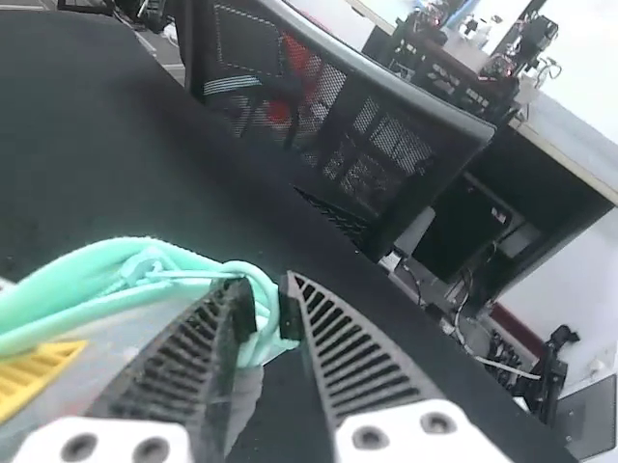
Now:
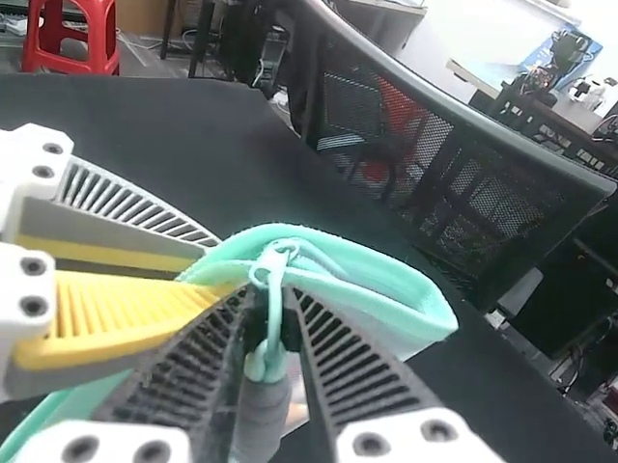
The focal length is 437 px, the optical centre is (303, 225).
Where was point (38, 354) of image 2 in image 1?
out of view
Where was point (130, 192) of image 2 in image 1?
out of view
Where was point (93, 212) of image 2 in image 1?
out of view
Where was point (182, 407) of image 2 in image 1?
on the gripper
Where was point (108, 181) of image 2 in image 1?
out of view
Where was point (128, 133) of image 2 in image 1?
out of view
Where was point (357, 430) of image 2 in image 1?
on the gripper
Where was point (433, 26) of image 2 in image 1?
out of view
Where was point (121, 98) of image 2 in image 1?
out of view
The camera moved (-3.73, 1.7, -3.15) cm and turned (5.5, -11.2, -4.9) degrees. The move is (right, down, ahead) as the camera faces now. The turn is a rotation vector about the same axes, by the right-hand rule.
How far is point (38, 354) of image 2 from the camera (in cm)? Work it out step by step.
Match in image 1: out of view, so can't triangulate
Depth by eye ≈ 9.8 cm
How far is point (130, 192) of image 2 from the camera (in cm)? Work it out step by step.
Match in image 1: out of view, so can't triangulate
Depth by eye ≈ 15.1 cm
